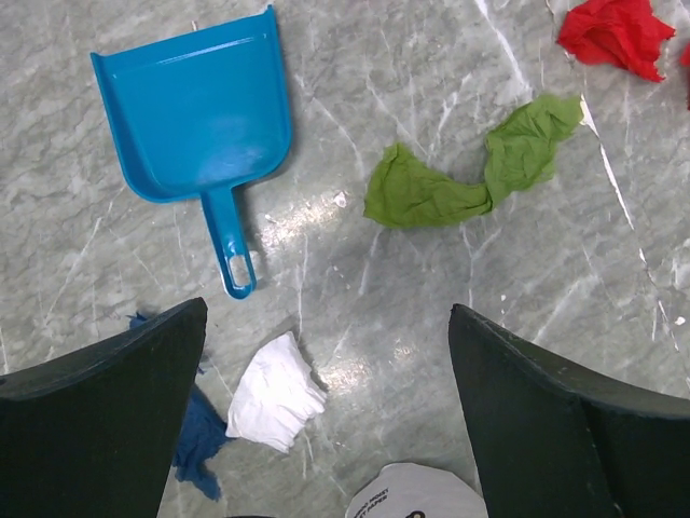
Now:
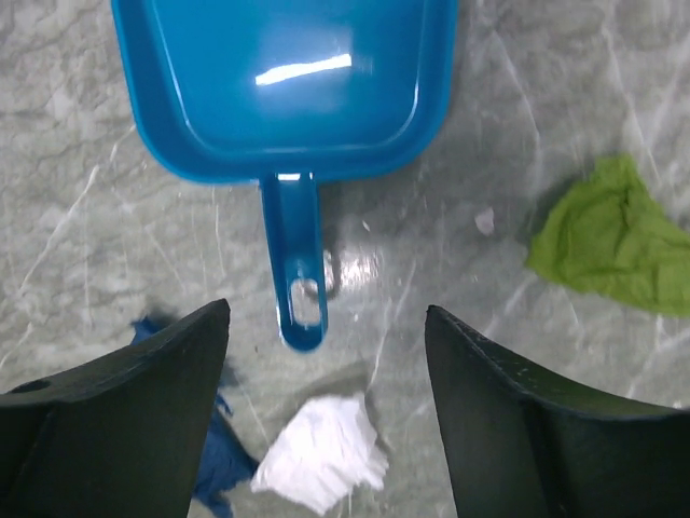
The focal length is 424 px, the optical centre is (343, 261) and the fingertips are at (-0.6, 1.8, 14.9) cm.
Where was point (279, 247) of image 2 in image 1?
[217, 234]
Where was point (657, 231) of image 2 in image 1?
[424, 175]
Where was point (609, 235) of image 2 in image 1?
[404, 186]
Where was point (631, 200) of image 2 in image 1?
[408, 164]
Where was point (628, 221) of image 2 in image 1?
[410, 175]
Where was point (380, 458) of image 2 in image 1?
[318, 390]
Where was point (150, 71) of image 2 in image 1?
[130, 150]
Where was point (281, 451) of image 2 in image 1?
[245, 398]
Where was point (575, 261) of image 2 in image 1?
[396, 209]
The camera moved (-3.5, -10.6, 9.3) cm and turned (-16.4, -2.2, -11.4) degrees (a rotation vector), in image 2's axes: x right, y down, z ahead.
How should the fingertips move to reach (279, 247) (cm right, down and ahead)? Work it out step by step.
Same point in image 1: (217, 234)
Lens distortion: small
With the camera's turn undone = (217, 234) rotated by (16.4, 2.2, 11.4) degrees = (247, 83)
Disparity in y = 83 - 247 = -164 px
Pixels from centre = 83 - 261 = -178 px
Depth = (focal length * move down - pixels from centre * move ahead) / disparity = (424 * (-10.6) - (-178) * 9.3) / (-164) = (-4494.4 - (-1655.4)) / (-164) = -2839 / (-164) = 17.3 cm
Right of the camera = (x - centre x) * depth / focal length = (279 - 343) * 17.3 / 424 = -2.6 cm
Down from the camera = (y - centre y) * depth / focal length = (247 - 261) * 17.3 / 424 = -0.6 cm
From the fingertips = (right, down, depth) - fingertips = (-2.6, -0.6, 17.3) - (-0.6, 1.8, 14.9) = (-2.0, -2.4, 2.4) cm
Between the fingers? no
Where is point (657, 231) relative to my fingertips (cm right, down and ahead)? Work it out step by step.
Same point in image 1: (424, 175)
Lens distortion: small
With the camera's turn undone = (424, 175) rotated by (16.4, 2.2, 11.4) degrees = (480, 59)
Disparity in x = 480 - 657 = -177 px
Pixels from centre = 480 - 343 = 137 px
Depth = (focal length * move right - pixels from centre * move ahead) / disparity = (424 * (-3.5) - 137 * 9.3) / (-177) = (-1484 - 1274.1) / (-177) = -2758.1 / (-177) = 15.6 cm
Right of the camera = (x - centre x) * depth / focal length = (657 - 343) * 15.6 / 424 = 11.6 cm
Down from the camera = (y - centre y) * depth / focal length = (231 - 261) * 15.6 / 424 = -1.1 cm
From the fingertips = (right, down, depth) - fingertips = (11.6, -1.1, 15.6) - (-0.6, 1.8, 14.9) = (12.2, -2.9, 0.7) cm
Between the fingers? no
